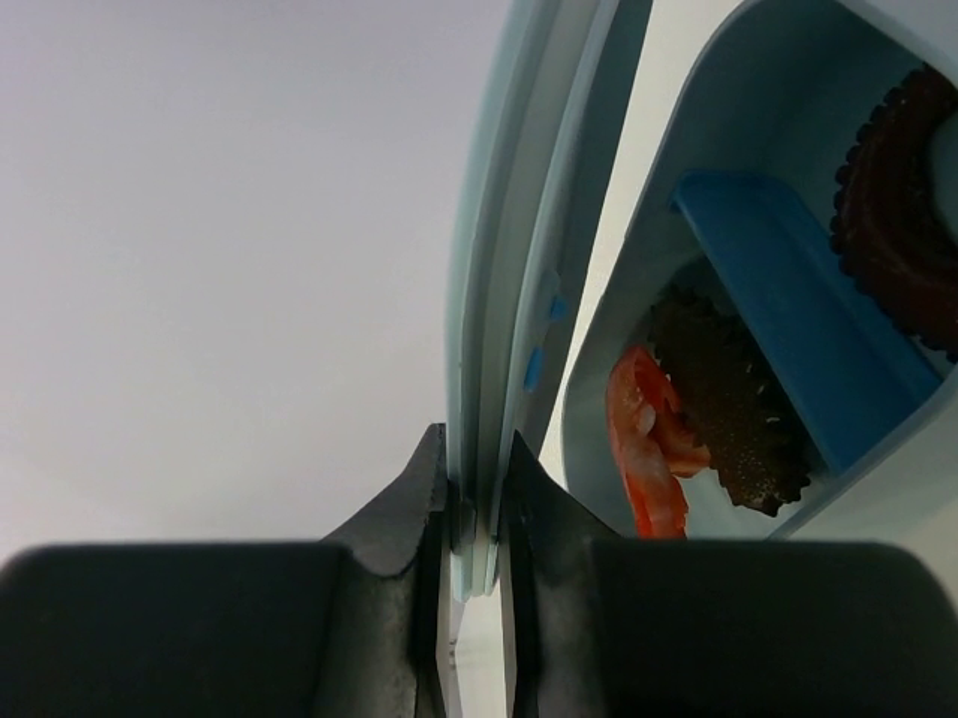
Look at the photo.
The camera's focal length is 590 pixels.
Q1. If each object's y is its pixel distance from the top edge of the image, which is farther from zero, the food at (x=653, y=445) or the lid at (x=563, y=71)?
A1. The food

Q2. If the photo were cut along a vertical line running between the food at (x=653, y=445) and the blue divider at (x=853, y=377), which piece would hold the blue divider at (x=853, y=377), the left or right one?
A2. Right

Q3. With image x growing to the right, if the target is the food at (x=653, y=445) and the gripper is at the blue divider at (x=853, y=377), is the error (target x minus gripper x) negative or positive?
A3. Negative

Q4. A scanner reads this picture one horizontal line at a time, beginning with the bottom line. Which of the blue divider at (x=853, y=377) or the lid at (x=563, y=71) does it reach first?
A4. The blue divider

